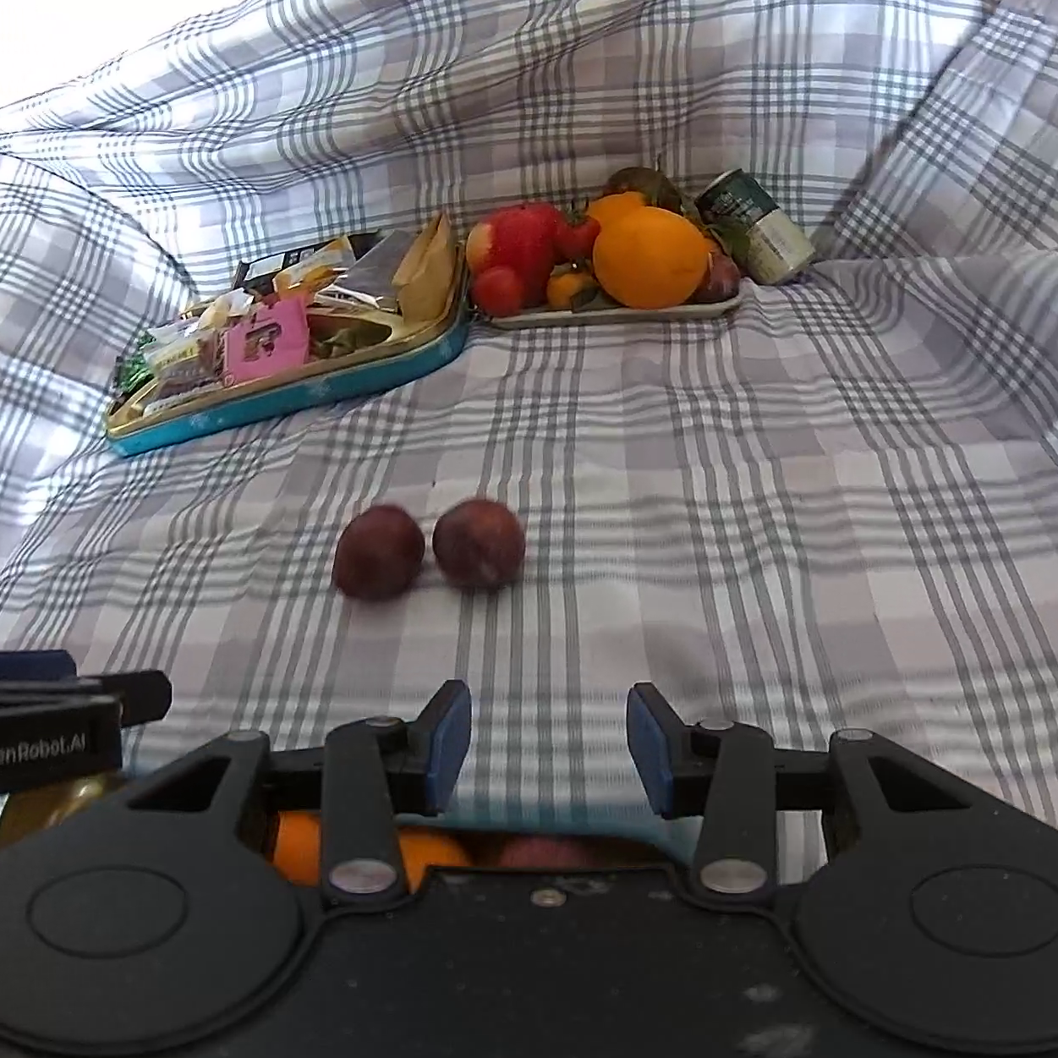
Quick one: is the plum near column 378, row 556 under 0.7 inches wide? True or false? False.
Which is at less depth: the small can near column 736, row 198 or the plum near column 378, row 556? The plum is closer.
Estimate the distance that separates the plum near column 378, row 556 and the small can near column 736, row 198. I'd say 38.0 centimetres.
